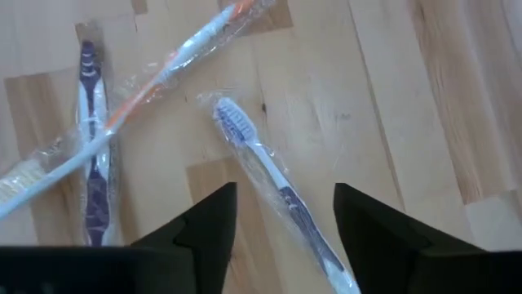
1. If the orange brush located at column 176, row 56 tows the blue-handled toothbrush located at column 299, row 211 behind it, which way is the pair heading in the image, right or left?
Left
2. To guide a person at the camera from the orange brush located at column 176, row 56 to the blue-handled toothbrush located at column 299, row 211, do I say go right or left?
Right
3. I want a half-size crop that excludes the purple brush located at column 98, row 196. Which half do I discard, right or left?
Left
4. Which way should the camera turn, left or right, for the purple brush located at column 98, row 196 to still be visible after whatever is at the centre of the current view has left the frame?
Left
